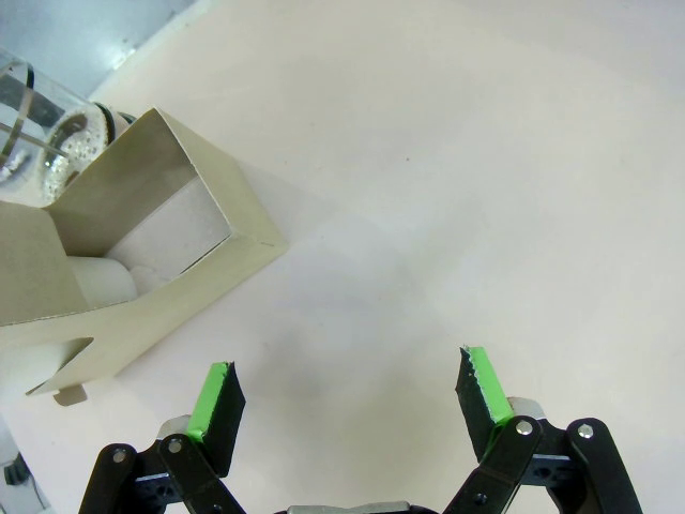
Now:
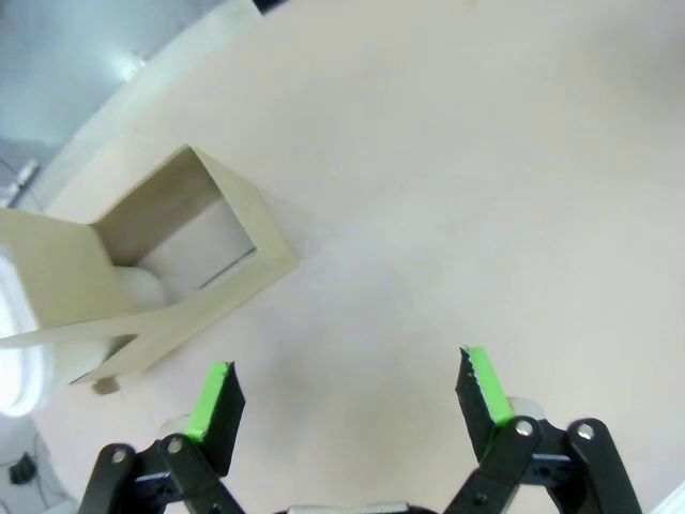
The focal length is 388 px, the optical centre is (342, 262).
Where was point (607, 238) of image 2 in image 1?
[637, 219]
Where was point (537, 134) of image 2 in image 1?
[558, 102]
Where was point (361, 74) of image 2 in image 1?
[358, 34]
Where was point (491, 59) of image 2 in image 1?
[504, 20]
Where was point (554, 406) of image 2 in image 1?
[581, 409]
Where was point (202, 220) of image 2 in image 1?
[178, 201]
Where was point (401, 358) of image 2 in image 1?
[409, 358]
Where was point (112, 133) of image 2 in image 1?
hidden
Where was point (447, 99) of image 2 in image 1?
[457, 61]
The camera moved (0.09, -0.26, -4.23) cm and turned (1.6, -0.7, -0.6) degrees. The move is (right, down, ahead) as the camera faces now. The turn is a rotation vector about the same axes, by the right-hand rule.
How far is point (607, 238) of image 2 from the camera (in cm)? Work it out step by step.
In image 1: (637, 219)
Lens distortion: too large to triangulate
Depth ≈ 25.7 cm
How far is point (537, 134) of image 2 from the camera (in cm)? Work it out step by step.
In image 1: (558, 102)
Lens distortion: too large to triangulate
Depth ≈ 27.2 cm
